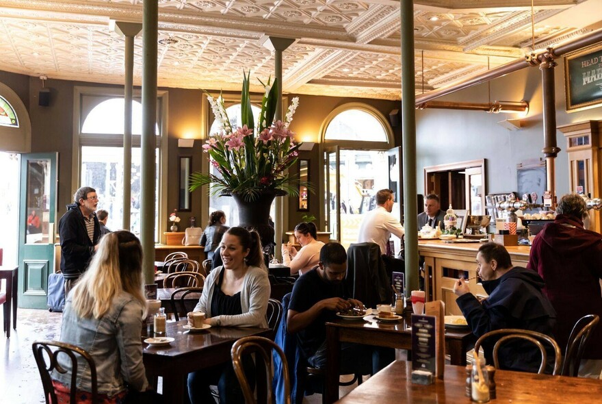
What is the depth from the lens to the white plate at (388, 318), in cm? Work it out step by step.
Opposite edges: (374, 317), (402, 317)
Physical size parallel to the image plane ≈ 17.1 cm
Size in the image = 402 − 374 = 28 px
Focal length ≈ 570 px
Depth = focal length × physical size / size in the image = 570 × 17.1 / 28 = 348.1 cm
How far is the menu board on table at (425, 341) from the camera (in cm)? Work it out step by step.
Opposite edges: (423, 314), (423, 371)
Physical size parallel to the image plane ≈ 21.6 cm
Size in the image = 371 − 314 = 57 px
Depth = focal length × physical size / size in the image = 570 × 21.6 / 57 = 216.0 cm
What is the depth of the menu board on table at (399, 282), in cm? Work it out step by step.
Opposite edges: (398, 271), (398, 293)
Physical size parallel to the image plane ≈ 14.3 cm
Size in the image = 293 − 271 = 22 px
Depth = focal length × physical size / size in the image = 570 × 14.3 / 22 = 370.5 cm
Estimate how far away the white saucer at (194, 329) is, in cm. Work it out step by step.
Opposite edges: (182, 327), (211, 327)
Physical size parallel to the image plane ≈ 16.1 cm
Size in the image = 211 − 182 = 29 px
Depth = focal length × physical size / size in the image = 570 × 16.1 / 29 = 316.4 cm
